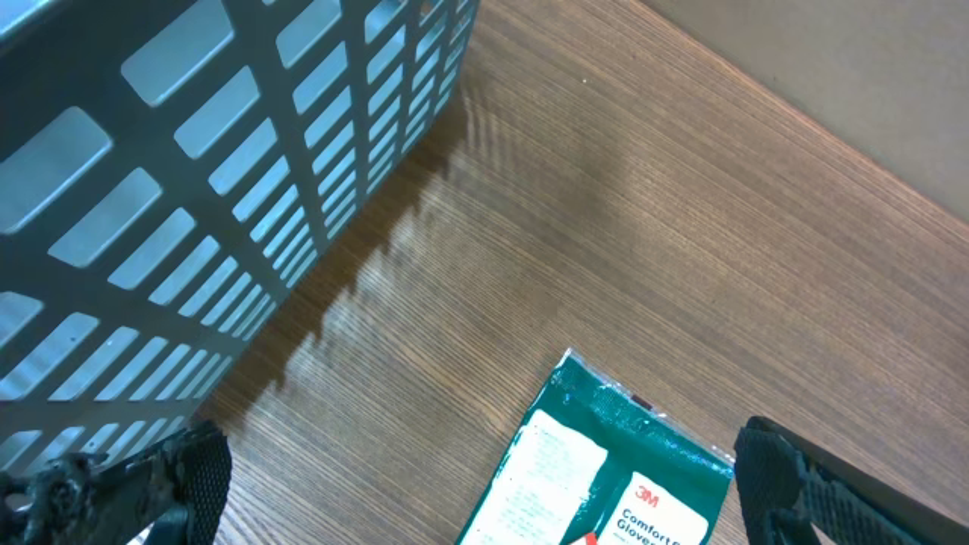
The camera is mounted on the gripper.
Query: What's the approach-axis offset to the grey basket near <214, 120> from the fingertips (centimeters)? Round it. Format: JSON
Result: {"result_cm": 6}
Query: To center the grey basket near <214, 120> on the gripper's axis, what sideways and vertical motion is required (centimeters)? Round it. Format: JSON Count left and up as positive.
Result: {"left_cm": 7, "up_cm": 5}
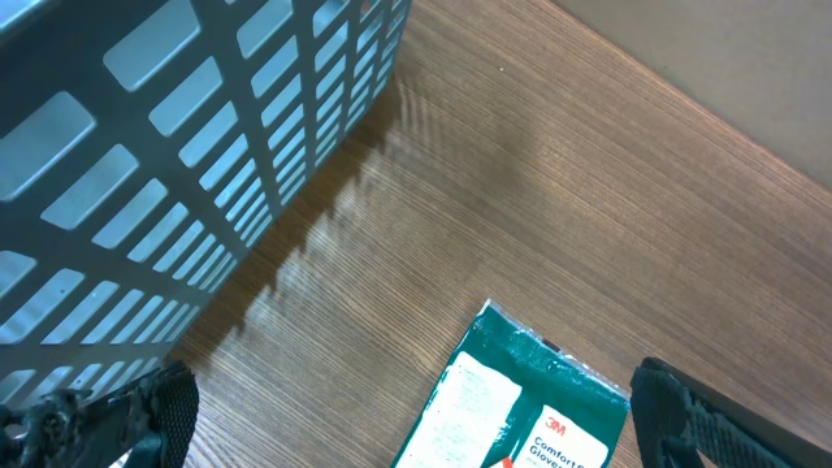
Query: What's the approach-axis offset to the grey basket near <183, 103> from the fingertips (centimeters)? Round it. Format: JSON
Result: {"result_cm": 6}
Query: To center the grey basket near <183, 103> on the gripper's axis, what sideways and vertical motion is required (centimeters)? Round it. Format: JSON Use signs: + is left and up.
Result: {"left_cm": 7, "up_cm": 5}
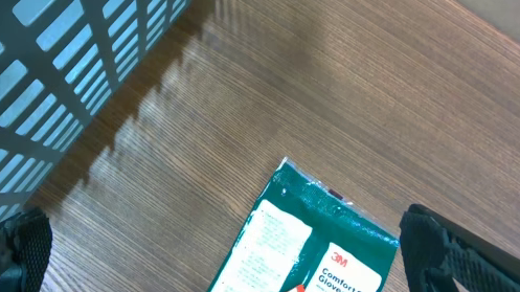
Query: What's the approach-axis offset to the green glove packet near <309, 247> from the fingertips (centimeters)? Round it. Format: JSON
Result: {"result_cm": 14}
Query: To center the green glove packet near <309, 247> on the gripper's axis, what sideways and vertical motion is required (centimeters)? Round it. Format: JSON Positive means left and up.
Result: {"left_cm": -7, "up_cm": -17}
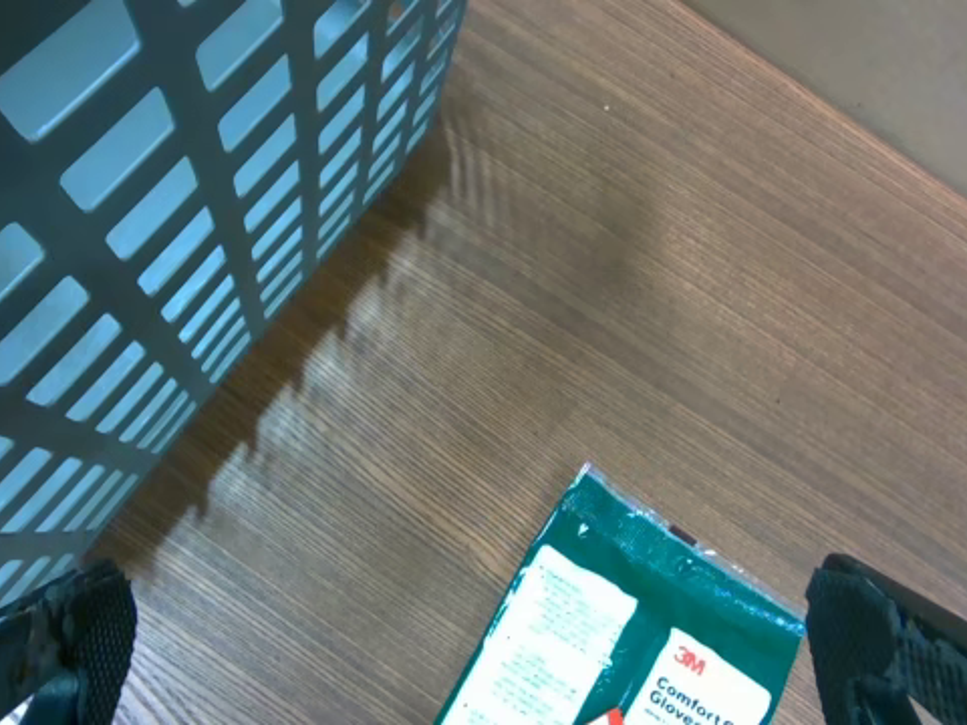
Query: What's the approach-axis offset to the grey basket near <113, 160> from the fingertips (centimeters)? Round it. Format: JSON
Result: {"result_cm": 6}
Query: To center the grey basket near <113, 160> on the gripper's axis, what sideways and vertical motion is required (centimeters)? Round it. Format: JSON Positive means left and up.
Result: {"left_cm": 7, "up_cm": 5}
